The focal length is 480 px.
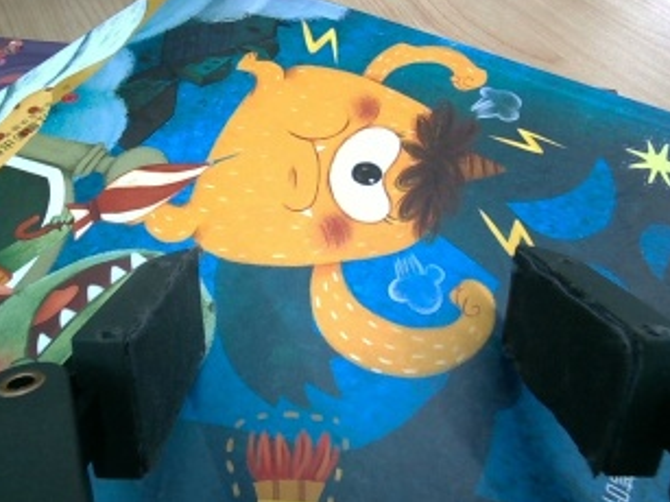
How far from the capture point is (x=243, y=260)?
117 mm

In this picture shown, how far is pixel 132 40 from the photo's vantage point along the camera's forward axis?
0.554 feet

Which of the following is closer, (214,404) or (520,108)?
(214,404)

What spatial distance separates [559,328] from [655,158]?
9.2 cm

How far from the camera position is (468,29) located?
22.4 centimetres

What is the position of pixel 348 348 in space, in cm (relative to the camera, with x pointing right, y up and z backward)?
(0.3, -2.1, -10.5)

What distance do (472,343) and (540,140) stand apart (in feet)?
0.232

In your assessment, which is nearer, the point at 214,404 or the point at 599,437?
the point at 599,437

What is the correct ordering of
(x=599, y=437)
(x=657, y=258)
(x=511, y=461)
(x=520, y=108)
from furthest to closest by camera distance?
(x=520, y=108) > (x=657, y=258) > (x=511, y=461) > (x=599, y=437)

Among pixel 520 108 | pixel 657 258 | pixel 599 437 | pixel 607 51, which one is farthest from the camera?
pixel 607 51

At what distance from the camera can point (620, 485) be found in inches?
3.40

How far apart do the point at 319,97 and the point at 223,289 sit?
7.3cm

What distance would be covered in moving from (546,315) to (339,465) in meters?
0.047

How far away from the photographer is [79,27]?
0.731ft

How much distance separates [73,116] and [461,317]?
0.131 m

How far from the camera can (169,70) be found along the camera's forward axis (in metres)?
0.159

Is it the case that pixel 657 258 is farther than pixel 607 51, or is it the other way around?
pixel 607 51

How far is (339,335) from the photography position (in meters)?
0.107

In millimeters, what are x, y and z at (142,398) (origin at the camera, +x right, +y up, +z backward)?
(-27, -20, -64)

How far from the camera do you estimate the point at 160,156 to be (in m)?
0.136

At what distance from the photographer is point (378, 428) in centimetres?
9.5

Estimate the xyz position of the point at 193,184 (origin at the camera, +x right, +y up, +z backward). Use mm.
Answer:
(-40, 19, -130)

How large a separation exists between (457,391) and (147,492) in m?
0.064
